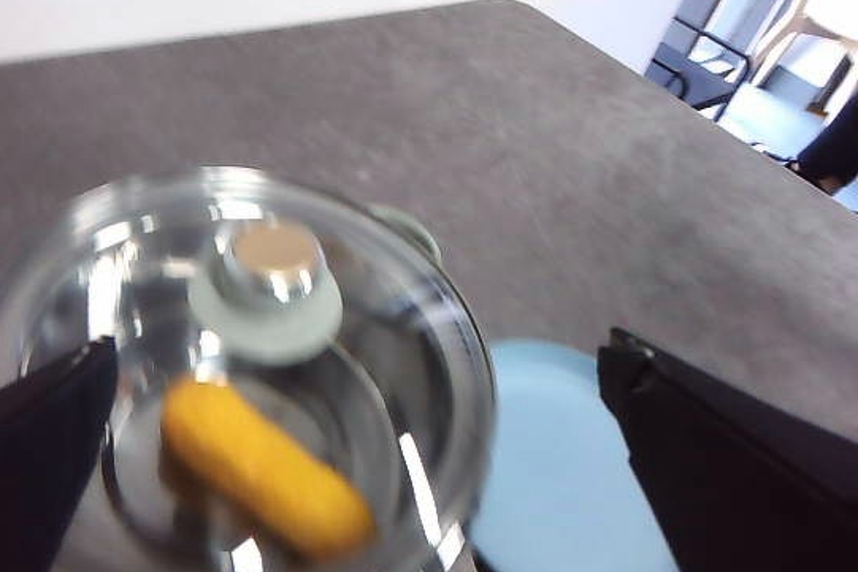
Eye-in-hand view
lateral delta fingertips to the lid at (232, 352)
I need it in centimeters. 5.9 cm to the left
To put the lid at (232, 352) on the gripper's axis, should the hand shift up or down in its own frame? down
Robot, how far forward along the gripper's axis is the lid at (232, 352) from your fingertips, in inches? 6.7 in
